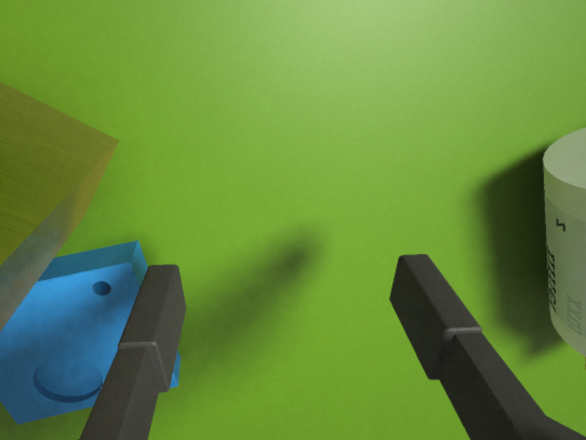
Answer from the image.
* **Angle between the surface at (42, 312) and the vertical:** 90°
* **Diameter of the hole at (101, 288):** 7 millimeters
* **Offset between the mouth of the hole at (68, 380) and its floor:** 3 millimeters
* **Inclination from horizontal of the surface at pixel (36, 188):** 90°
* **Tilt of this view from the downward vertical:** 30°
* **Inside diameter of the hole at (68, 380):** 28 millimeters
